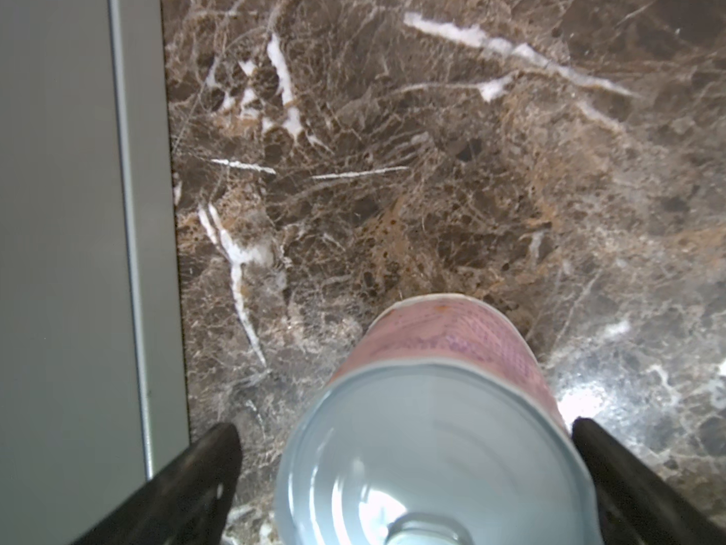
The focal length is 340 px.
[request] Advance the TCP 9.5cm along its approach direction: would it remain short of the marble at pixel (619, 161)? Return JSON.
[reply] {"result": false}
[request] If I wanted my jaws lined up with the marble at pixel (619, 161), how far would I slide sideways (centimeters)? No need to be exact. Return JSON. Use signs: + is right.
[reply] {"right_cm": 8}
